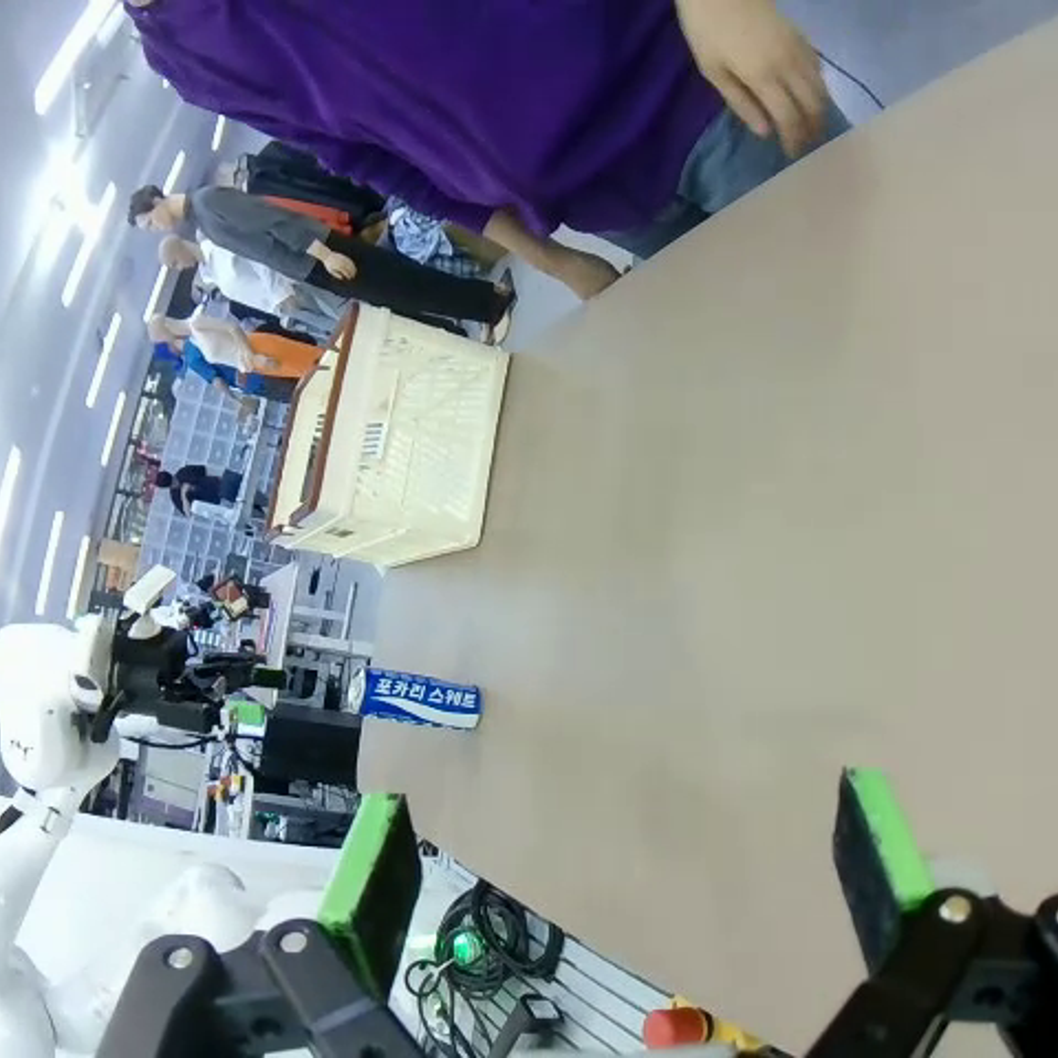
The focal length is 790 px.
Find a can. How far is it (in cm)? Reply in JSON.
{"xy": [424, 699], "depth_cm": 82.1}
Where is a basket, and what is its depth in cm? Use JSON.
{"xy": [397, 430], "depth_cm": 88.1}
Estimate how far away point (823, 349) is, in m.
0.488
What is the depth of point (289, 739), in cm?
360.9
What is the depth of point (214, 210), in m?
2.958
